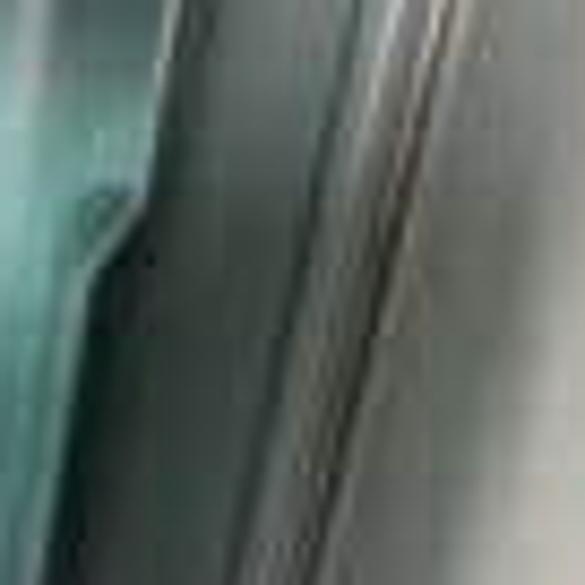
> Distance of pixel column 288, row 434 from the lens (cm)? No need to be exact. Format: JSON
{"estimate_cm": 24}
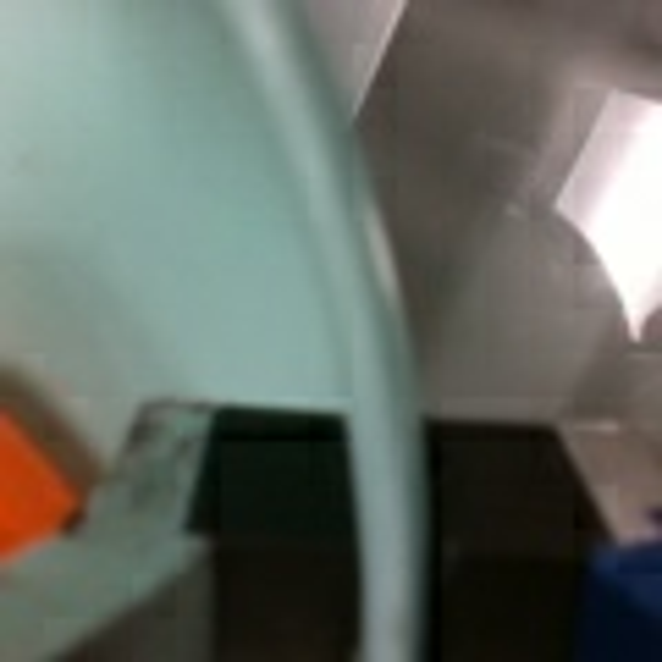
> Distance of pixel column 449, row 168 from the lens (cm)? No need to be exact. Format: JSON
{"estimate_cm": 19}
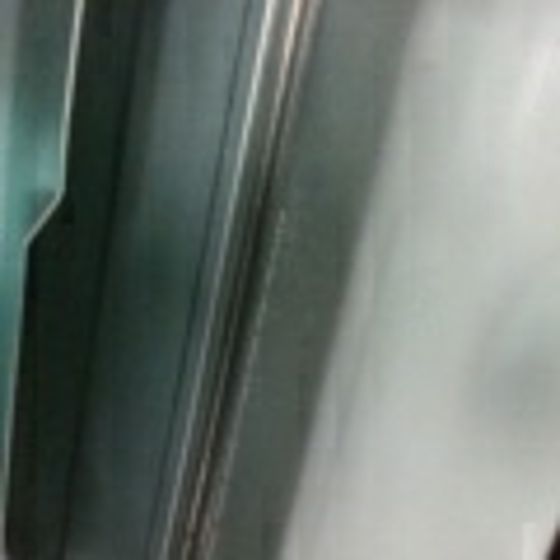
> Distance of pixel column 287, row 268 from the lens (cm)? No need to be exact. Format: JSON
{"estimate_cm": 24}
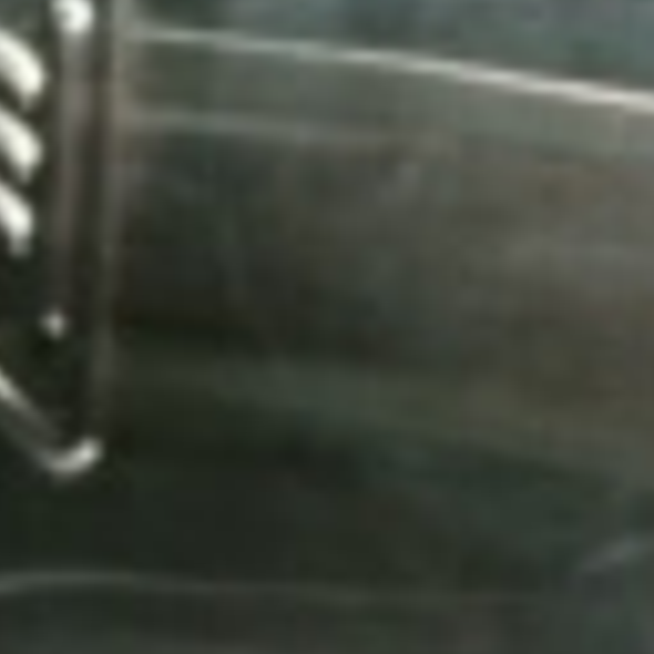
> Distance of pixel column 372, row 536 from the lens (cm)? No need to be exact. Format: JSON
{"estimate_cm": 8}
